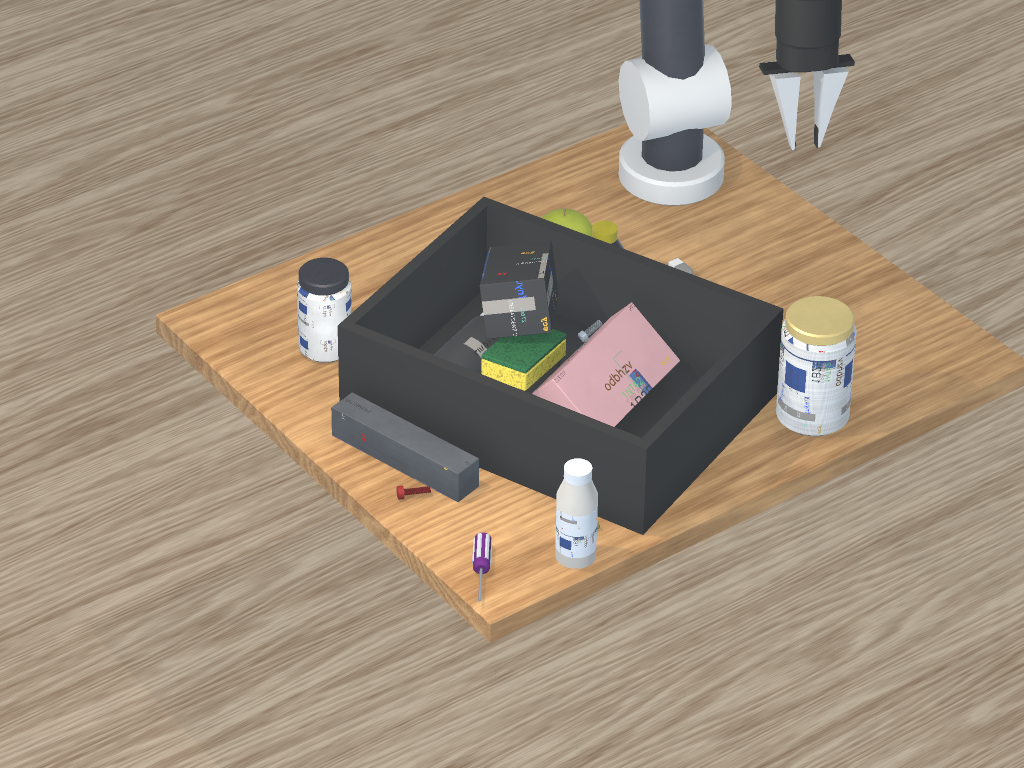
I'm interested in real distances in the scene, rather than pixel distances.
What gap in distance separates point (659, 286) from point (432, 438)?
1.100 ft

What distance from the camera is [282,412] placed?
406.0 cm

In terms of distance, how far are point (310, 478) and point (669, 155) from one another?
112.9 centimetres

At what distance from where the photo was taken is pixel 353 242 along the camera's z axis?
4321 mm

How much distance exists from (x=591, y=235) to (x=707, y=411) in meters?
0.398

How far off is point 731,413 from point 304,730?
3.648ft

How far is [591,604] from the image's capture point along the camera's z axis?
5083mm

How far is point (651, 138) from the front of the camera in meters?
4.345

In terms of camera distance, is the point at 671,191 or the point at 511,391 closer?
the point at 511,391

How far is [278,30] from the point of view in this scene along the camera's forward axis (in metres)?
6.270

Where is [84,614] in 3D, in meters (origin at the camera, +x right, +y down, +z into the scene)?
(-0.602, 0.325, 5.056)

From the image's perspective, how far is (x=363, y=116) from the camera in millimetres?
6060

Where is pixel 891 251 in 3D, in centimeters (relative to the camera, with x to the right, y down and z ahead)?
(61.0, -21.3, 576.7)

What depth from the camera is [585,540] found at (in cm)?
382.9

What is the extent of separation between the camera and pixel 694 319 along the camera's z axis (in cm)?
408.9

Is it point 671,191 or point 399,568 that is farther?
point 399,568

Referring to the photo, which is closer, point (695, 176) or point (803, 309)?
point (803, 309)

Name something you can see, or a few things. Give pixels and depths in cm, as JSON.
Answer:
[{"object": "sponge", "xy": [523, 358], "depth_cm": 397.7}, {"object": "box", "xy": [405, 447], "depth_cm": 394.9}]
